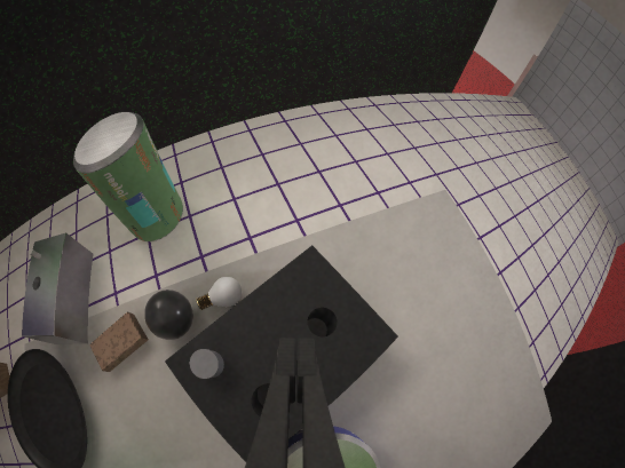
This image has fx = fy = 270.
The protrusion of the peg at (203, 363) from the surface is 0.018 metres.
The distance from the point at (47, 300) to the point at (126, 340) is 0.089 metres.
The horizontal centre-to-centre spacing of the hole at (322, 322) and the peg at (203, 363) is 0.085 metres.
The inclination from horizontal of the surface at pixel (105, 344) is 0°.
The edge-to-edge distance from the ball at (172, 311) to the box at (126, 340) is 0.015 metres.
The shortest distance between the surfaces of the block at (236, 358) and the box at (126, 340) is 0.042 metres.
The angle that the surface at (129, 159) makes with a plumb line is 0°.
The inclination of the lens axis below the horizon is 61°.
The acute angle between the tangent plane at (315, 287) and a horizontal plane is 0°.
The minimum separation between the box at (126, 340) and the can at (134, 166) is 0.076 metres.
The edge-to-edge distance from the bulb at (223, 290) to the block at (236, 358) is 0.010 metres.
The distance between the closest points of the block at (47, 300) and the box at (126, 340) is 0.015 metres.
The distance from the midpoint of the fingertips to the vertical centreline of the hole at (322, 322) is 0.033 metres.
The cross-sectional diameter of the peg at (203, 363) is 0.019 metres.
